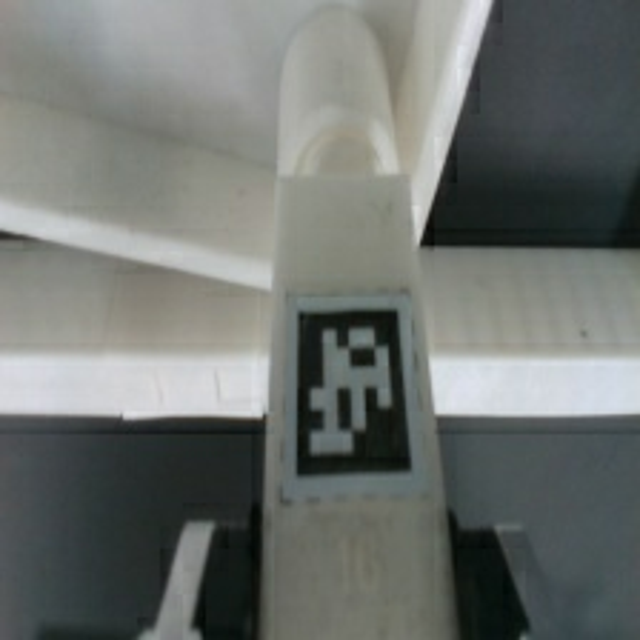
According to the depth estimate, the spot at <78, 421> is 222 millimeters from the camera.
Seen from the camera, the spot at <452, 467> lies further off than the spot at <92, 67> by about 112 millimeters.
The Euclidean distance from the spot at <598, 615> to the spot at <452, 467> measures 200 millimeters.
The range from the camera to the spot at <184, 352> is 153 millimeters.
